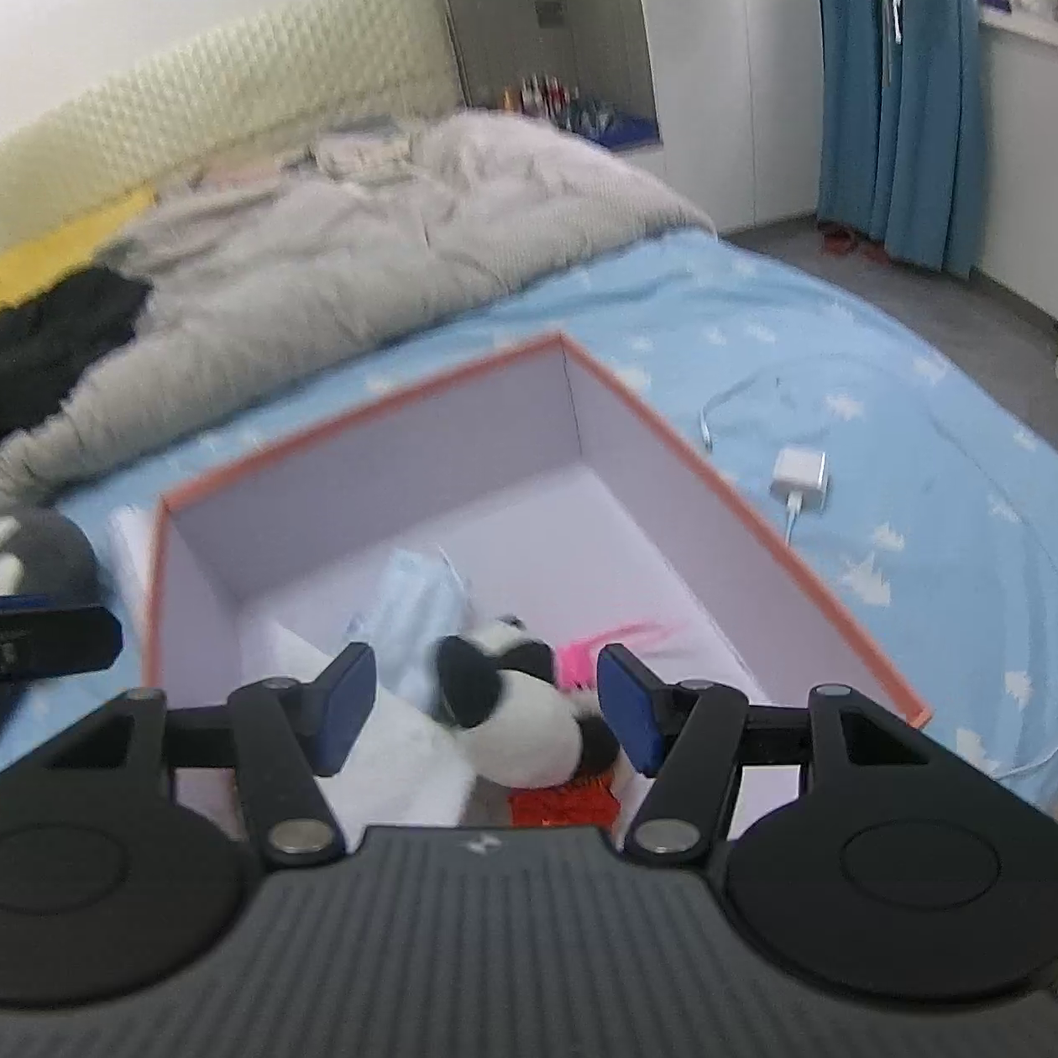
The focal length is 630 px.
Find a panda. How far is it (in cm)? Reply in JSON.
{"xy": [525, 732], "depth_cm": 24.7}
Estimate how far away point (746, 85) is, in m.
1.49
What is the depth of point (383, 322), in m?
0.65
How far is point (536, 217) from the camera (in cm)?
77.6
